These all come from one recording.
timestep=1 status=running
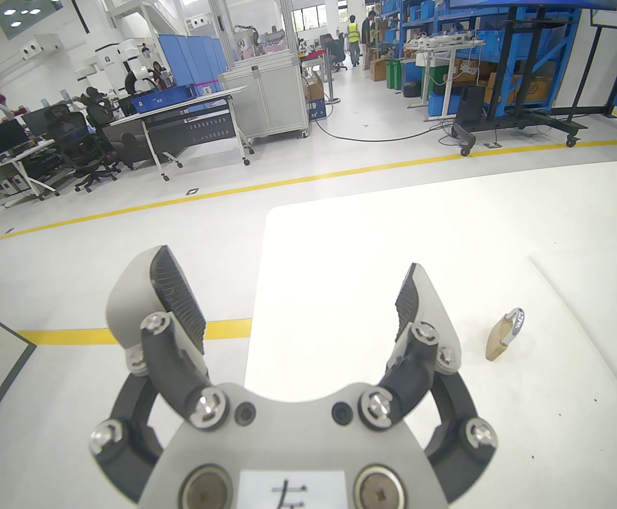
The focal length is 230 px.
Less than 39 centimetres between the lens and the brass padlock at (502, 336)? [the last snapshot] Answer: Yes
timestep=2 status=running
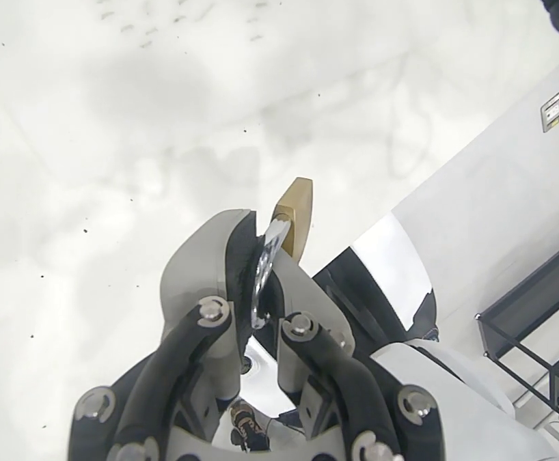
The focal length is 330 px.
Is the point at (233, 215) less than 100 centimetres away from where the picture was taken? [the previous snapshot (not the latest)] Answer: No
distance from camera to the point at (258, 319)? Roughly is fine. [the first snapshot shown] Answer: 33 centimetres
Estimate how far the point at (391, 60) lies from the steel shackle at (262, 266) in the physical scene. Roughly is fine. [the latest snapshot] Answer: 23 centimetres
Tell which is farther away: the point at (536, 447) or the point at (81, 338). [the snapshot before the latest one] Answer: The point at (81, 338)
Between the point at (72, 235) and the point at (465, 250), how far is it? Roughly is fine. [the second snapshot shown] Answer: 160 centimetres
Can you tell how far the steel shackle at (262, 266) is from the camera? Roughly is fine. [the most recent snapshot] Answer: 11 centimetres
